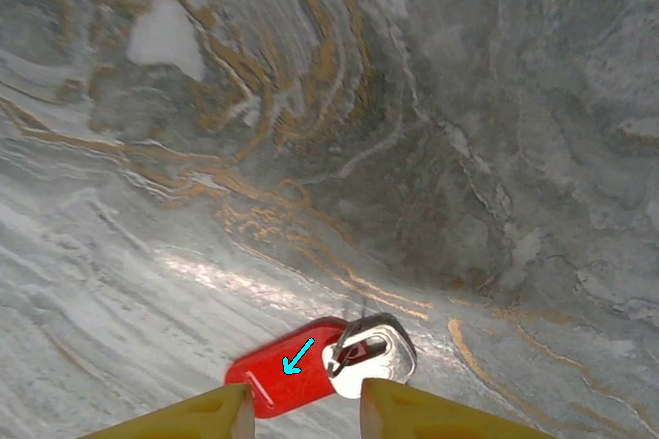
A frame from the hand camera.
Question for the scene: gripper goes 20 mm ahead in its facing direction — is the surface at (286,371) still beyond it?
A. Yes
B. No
A
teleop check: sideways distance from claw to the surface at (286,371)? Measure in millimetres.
6 mm left
